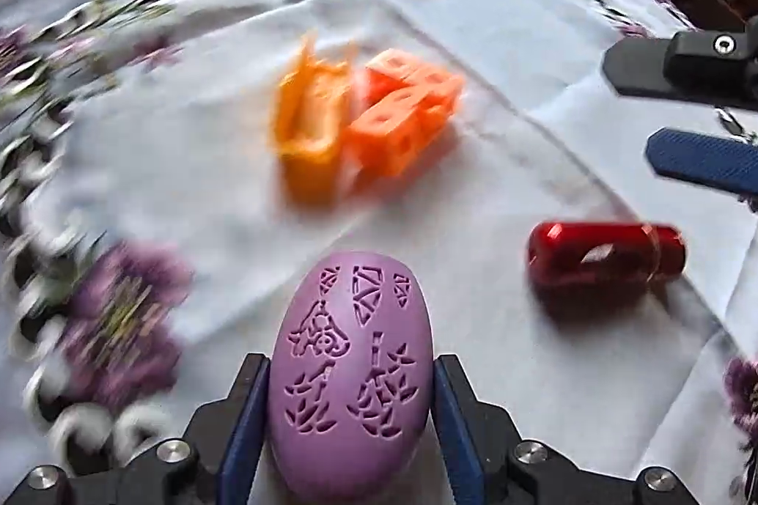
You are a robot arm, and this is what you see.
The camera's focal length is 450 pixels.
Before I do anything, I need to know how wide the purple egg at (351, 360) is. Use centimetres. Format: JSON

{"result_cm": 3.9}

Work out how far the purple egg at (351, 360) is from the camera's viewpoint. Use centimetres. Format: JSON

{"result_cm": 10.2}

